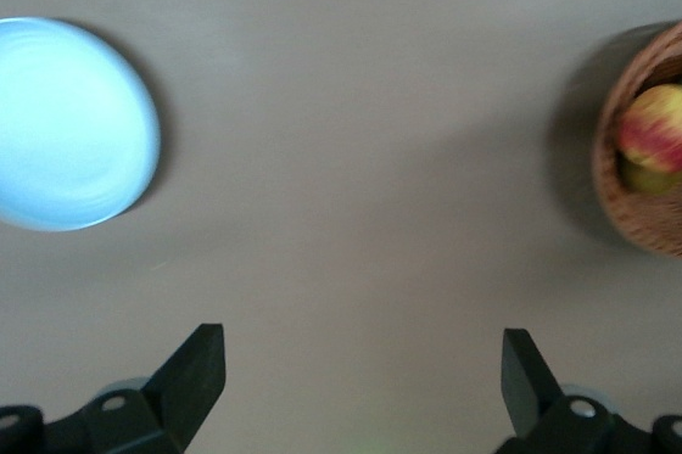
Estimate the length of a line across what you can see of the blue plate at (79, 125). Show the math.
Actual size ≈ 19.1 cm
Edge pixels: (79, 28), (79, 228)
Apparent size = 228 - 28 = 200 px
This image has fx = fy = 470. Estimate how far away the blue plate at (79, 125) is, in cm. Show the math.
Depth = focal length * actual size / apparent size = 470 * 19.1 / 200 = 44.9 cm
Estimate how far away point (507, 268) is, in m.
0.533
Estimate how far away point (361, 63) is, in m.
0.460
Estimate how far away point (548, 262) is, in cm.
53.4
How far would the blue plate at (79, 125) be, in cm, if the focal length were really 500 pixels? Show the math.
Depth = focal length * actual size / apparent size = 500 * 19.1 / 200 = 47.8 cm
